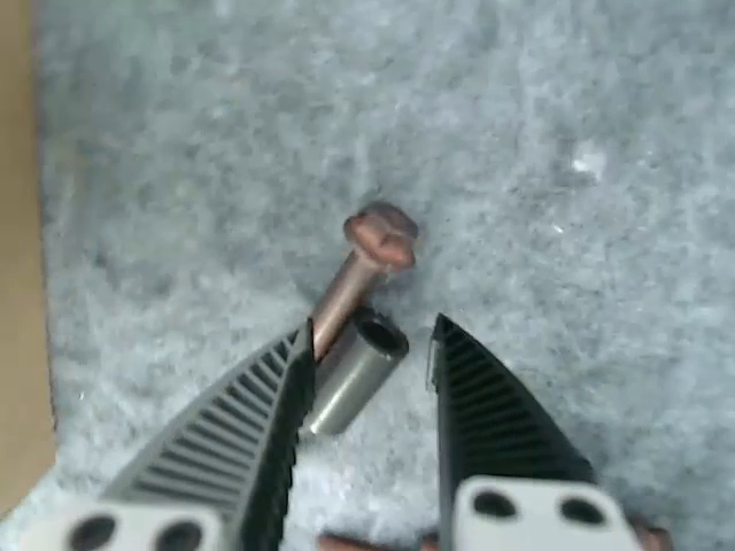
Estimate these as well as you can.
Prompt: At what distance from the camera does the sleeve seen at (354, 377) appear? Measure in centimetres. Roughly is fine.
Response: 13 centimetres

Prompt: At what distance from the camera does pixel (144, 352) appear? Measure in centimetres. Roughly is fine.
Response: 15 centimetres

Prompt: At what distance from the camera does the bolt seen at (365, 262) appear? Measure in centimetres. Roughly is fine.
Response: 13 centimetres

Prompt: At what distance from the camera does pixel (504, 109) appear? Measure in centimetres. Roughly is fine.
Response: 12 centimetres

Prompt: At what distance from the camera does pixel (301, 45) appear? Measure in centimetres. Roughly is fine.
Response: 12 centimetres

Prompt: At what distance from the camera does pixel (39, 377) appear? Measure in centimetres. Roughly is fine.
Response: 16 centimetres

